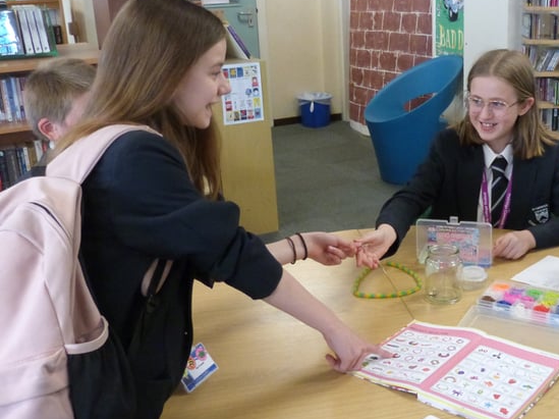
Comparing the spiral notebook at column 553, row 272 with the open booklet with stickers at column 466, row 371, the object at greater depth is the spiral notebook.
Seen from the camera, the colorful bead tray at column 541, row 304 lies at a depth of 225 cm.
Of the plastic bead organizer at column 534, row 316 and point column 228, row 253, the lower depth value goes to point column 228, row 253.
Measured from the camera, point column 512, row 141 sits behind point column 2, row 349 by 117 cm.
From where the picture was taken, point column 501, row 219 is about 284 cm away.
